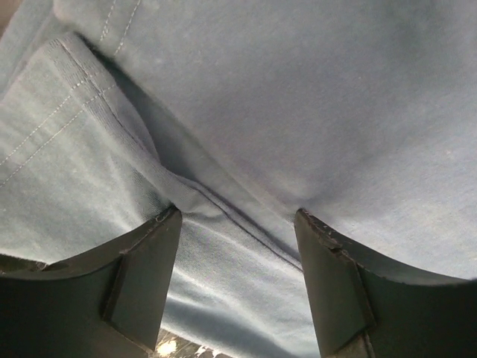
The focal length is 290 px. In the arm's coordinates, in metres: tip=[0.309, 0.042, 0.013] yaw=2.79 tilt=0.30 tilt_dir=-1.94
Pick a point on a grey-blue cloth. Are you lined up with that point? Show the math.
Grey-blue cloth: at (242, 113)
Spot straight below the gripper: (235, 218)
Offset right in the image ≈ 0.002 m
Offset up in the image ≈ 0.055 m
Image right, in the arm's axes = (cos(yaw), sin(yaw)) = (cos(2.79), sin(2.79)) = (-0.939, 0.344)
Image up, in the arm's axes = (-sin(yaw), cos(yaw)) = (-0.344, -0.939)
Move = offset right × image right + offset up × image up = 0.002 × (-0.939, 0.344) + 0.055 × (-0.344, -0.939) = (-0.021, -0.051) m
New position = tip + move = (0.309, 0.042) + (-0.021, -0.051) = (0.288, -0.009) m
Length of the move = √((-0.021)² + (-0.051)²) = 0.055 m
Lined up (within 0.02 m)? 0.055 ≥ 0.02, so no
